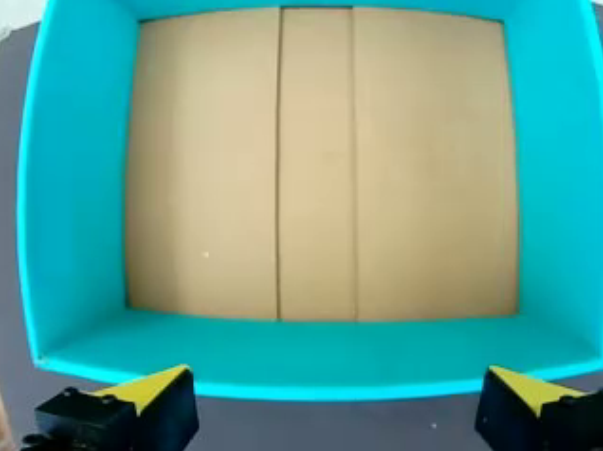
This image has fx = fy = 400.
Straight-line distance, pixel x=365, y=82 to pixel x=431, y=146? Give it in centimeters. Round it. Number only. 8
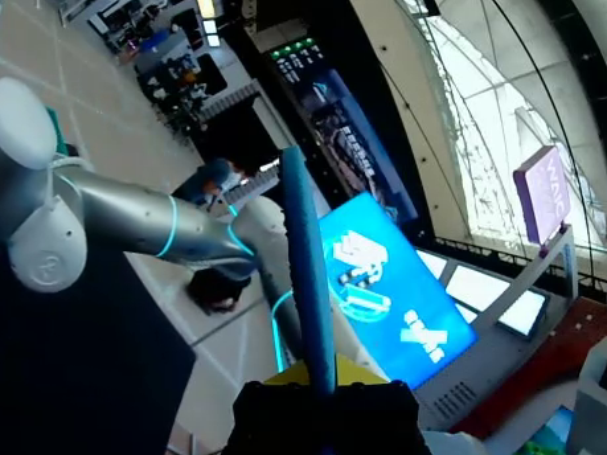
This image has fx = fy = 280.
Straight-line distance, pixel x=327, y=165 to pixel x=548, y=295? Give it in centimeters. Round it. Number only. 553
